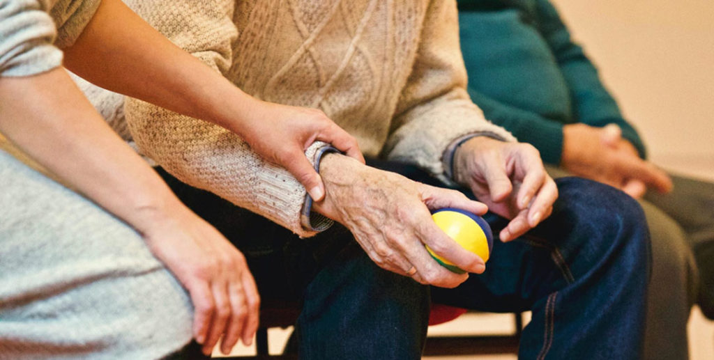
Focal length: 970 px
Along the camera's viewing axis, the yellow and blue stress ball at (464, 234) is 32.3 in out.
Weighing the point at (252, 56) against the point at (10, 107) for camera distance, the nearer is the point at (10, 107).
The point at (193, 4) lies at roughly 35.5 in from the camera.
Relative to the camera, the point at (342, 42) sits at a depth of 40.2 in.
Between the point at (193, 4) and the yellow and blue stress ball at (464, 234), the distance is 13.0 in.
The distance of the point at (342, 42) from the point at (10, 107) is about 15.7 in.
